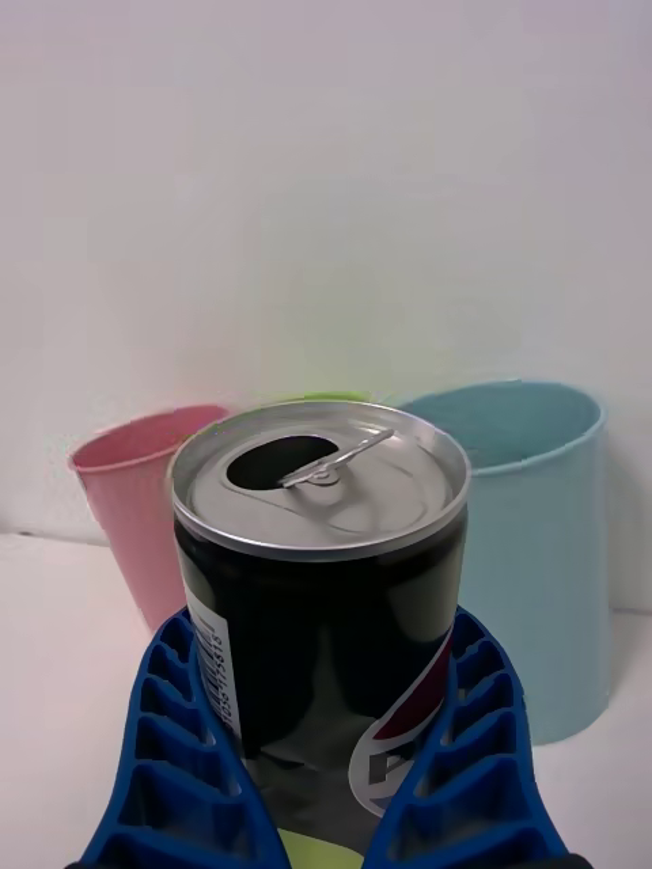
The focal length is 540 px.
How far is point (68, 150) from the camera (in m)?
0.542
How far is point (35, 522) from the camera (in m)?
0.894
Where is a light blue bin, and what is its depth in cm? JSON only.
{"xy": [535, 557], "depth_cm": 31.5}
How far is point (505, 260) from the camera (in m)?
0.398
